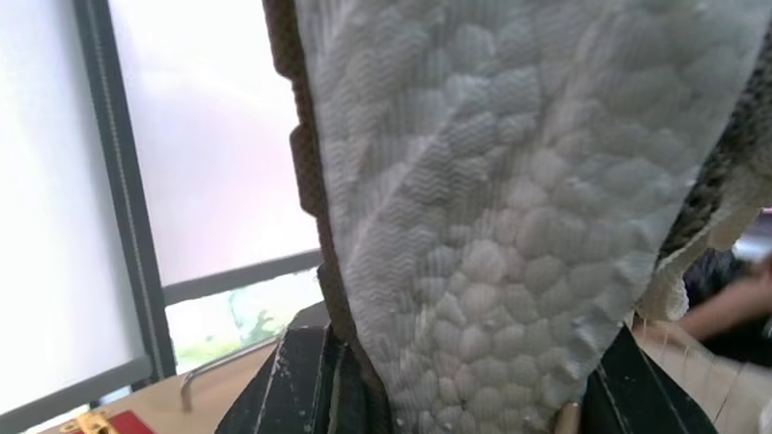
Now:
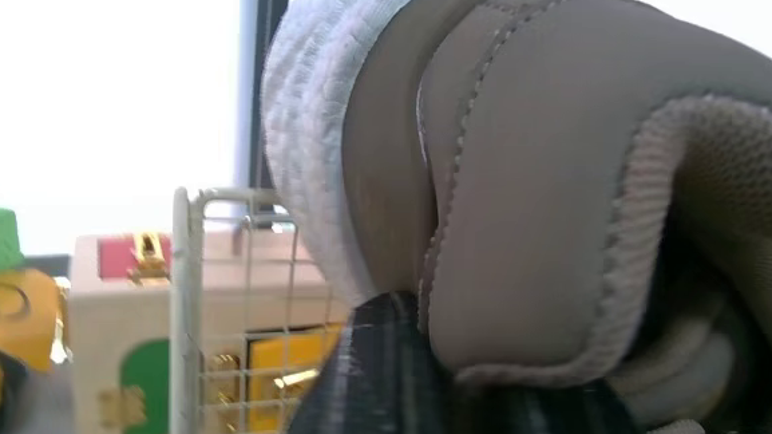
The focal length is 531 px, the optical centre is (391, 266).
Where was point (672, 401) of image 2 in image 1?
out of view
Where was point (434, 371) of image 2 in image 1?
on the gripper
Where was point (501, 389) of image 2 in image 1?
on the gripper
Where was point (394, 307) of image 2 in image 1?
on the gripper
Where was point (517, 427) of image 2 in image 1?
on the gripper
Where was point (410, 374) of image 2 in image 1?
on the gripper
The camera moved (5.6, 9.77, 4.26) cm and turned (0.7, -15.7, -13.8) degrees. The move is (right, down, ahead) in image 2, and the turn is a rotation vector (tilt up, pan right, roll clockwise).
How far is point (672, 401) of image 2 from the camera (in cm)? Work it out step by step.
Same point in image 1: out of view, so can't triangulate
Estimated depth ≈ 7.6 cm
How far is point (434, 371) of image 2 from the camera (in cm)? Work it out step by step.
Same point in image 1: it moves with the camera, so can't triangulate
Estimated depth ≈ 6.6 cm
